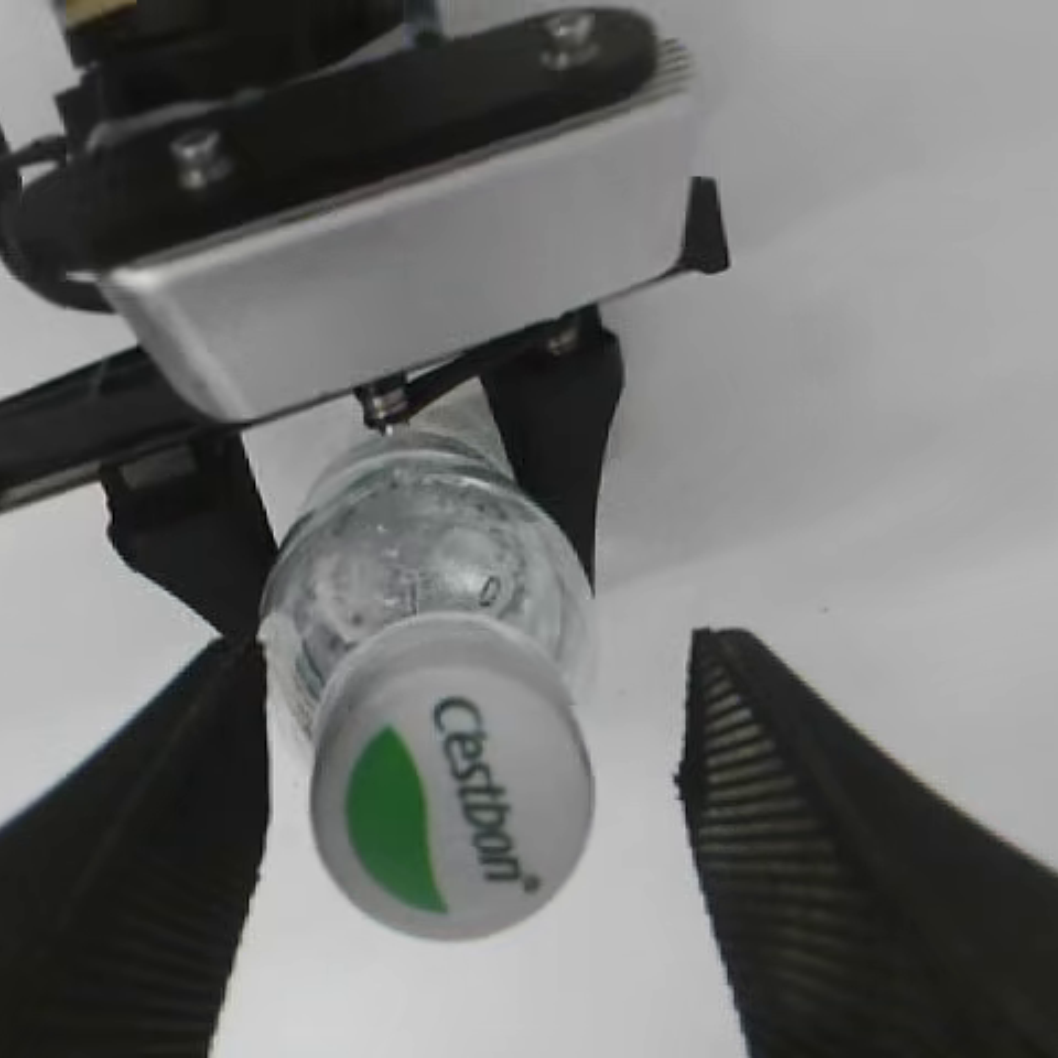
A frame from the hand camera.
To grasp the white cap, the gripper must open about 29 mm.
Looking through the camera, the white cap is about 112 mm away.
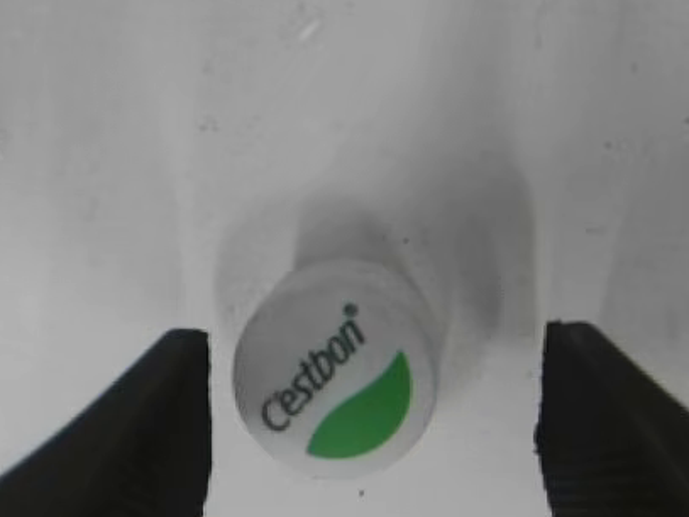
To grasp the cap, the gripper must open about 32 mm.
Looking through the camera, the cap is about 119 mm away.
